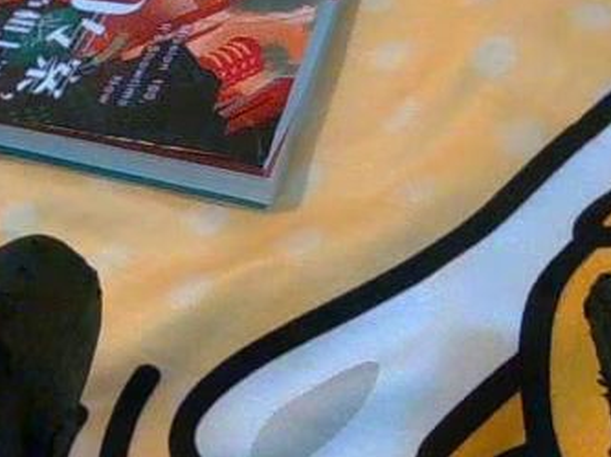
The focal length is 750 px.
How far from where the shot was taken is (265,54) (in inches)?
7.82

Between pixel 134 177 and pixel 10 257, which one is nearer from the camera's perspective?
pixel 10 257

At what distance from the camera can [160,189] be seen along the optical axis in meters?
0.19

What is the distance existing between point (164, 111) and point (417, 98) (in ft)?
0.21

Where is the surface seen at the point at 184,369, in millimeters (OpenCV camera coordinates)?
(-27, 32, 166)

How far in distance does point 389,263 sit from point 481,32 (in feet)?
0.25

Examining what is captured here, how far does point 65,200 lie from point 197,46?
55 millimetres

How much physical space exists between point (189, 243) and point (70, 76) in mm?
62

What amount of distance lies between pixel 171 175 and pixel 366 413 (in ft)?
0.25

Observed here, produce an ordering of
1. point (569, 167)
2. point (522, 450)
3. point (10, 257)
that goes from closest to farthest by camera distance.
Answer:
point (10, 257) < point (522, 450) < point (569, 167)

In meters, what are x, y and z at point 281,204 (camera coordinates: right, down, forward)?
(-0.006, -0.006, 0.181)

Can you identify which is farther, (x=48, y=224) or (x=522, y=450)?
(x=48, y=224)

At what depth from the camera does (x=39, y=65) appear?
0.20m

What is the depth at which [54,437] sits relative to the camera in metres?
0.09

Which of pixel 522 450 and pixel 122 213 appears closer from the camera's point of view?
pixel 522 450

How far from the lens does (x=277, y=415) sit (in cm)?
15.8

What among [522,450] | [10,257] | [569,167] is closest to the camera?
[10,257]

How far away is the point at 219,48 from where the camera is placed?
20.1 centimetres

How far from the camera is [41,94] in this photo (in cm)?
19.8

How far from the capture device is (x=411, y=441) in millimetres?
150

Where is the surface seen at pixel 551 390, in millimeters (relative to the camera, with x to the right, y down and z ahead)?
(48, 32, 148)

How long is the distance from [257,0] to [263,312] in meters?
0.10

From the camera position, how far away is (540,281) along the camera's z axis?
0.16 metres
